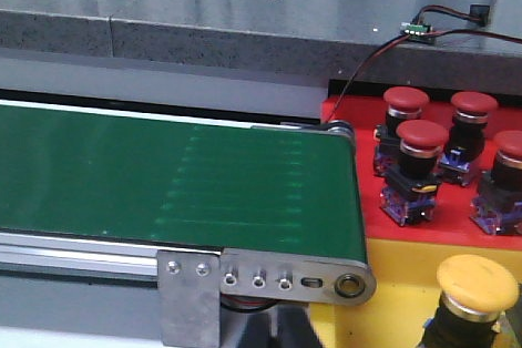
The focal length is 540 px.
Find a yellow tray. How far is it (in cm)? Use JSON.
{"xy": [365, 336], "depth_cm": 33.2}
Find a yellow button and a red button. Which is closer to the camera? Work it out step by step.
Yellow button: at (476, 280), depth ≈ 26.4 cm
Red button: at (468, 101), depth ≈ 46.2 cm
Depths: 26.4 < 46.2
Closer to the camera: yellow button
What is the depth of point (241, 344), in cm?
9.7
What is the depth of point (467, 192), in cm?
48.3
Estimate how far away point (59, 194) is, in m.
0.32
